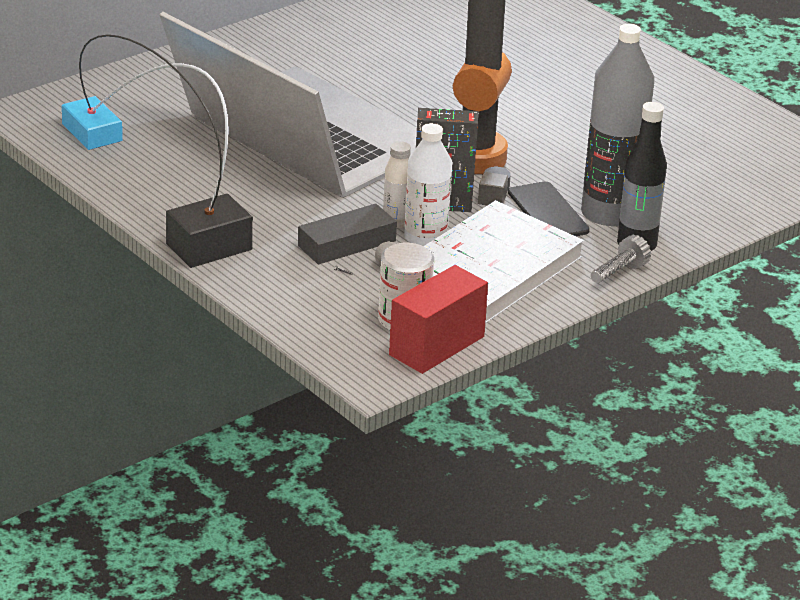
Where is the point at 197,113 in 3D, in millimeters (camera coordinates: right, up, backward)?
(-323, 297, -3765)

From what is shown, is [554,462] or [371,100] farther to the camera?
[554,462]

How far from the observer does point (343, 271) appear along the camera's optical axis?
11.231 ft

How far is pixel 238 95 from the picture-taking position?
11.872ft

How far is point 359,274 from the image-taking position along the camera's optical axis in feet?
11.236

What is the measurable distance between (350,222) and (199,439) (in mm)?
1122

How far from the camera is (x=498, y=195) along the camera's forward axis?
358.4 cm

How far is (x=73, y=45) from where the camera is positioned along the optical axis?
3.852 metres

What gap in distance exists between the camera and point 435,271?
3.386 metres

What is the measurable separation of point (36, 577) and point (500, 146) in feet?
3.824

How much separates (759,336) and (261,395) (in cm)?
105.6

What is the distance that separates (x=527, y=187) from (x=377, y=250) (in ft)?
1.070

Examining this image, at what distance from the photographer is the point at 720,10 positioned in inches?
239.83

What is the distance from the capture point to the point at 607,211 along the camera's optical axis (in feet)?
11.656

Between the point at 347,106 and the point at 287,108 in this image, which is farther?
the point at 347,106

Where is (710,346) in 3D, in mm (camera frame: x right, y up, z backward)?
(633, -95, -4821)

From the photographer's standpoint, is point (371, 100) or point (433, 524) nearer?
point (371, 100)
